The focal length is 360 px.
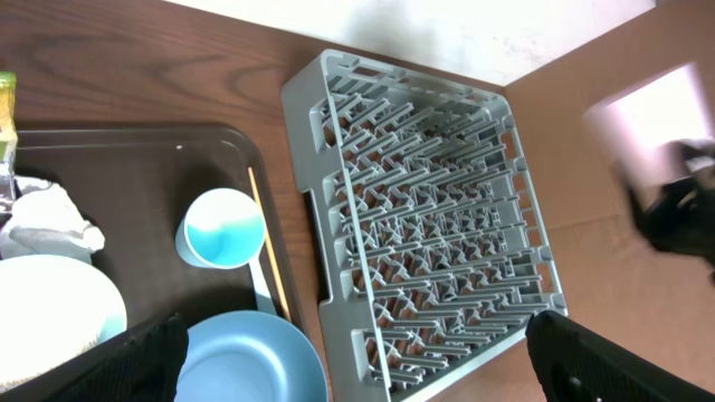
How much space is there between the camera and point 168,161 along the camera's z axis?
405 mm

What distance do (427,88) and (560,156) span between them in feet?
1.49

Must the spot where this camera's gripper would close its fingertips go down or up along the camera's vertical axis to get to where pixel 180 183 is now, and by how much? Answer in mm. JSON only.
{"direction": "up", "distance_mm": 54}

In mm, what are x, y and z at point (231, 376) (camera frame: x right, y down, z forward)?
(-138, 188, 388)

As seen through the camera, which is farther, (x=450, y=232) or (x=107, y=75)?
(x=450, y=232)

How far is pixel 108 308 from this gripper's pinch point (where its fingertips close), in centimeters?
30.9

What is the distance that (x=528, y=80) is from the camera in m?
0.92

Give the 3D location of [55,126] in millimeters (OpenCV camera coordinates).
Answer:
(-297, -73, 350)

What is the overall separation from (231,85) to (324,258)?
0.26m

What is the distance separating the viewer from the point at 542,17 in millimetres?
686

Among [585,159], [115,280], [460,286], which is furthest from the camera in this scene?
[585,159]

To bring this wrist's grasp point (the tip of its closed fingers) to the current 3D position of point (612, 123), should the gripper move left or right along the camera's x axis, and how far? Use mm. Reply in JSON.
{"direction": "right", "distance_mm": 214}

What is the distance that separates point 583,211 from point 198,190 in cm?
83.6

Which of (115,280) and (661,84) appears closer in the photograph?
(661,84)

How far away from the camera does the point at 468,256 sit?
68.7cm

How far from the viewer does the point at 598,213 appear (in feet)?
2.72

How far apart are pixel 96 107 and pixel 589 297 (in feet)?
3.31

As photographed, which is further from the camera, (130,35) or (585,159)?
(585,159)

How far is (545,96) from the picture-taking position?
2.921ft

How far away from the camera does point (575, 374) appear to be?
0.253 ft

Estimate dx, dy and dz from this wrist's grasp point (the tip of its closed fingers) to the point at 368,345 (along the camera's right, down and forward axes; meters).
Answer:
(0.010, 0.139, 0.338)

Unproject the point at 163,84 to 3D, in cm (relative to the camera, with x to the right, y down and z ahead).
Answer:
(-23.3, -13.9, 42.7)

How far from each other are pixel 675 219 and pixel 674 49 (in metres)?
0.61

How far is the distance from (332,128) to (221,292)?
0.777ft

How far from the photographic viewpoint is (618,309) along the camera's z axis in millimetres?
821

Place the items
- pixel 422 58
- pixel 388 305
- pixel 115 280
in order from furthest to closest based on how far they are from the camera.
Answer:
pixel 422 58 > pixel 388 305 > pixel 115 280

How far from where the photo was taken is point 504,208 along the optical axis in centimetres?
77.1
